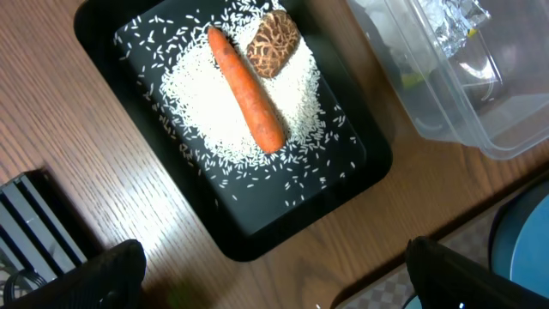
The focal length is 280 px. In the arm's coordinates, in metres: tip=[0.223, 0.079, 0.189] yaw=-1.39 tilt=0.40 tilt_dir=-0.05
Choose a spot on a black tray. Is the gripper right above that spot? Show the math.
Black tray: at (250, 224)
Where the gripper would land: (256, 174)
Error right in the picture ≈ -0.006 m
Error up in the picture ≈ -0.054 m
Picture right, in the arm's axes = (cos(yaw), sin(yaw)) = (cos(-1.39), sin(-1.39)) = (0.180, -0.984)
Picture up, in the arm's axes = (-sin(yaw), cos(yaw)) = (0.984, 0.180)
Move = error right × picture right + error up × picture up = -0.006 × (0.180, -0.984) + (-0.054) × (0.984, 0.180) = (-0.054, -0.004) m
Goal = tip + move = (0.223, 0.079) + (-0.054, -0.004) = (0.169, 0.075) m
Distance to move = √((-0.054)² + (-0.004)²) = 0.054 m
Lined up (within 0.02 m)? 0.054 ≥ 0.02, so no
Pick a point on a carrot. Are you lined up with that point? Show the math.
Carrot: at (262, 121)
Where the gripper would land: (256, 174)
Error right in the picture ≈ 0.004 m
Error up in the picture ≈ 0.054 m
Picture right, in the arm's axes = (cos(yaw), sin(yaw)) = (cos(-1.39), sin(-1.39)) = (0.180, -0.984)
Picture up, in the arm's axes = (-sin(yaw), cos(yaw)) = (0.984, 0.180)
Move = error right × picture right + error up × picture up = 0.004 × (0.180, -0.984) + 0.054 × (0.984, 0.180) = (0.054, 0.006) m
Goal = tip + move = (0.223, 0.079) + (0.054, 0.006) = (0.277, 0.085) m
Distance to move = √(0.054² + 0.006²) = 0.054 m
Lined up (within 0.02 m)? 0.054 ≥ 0.02, so no
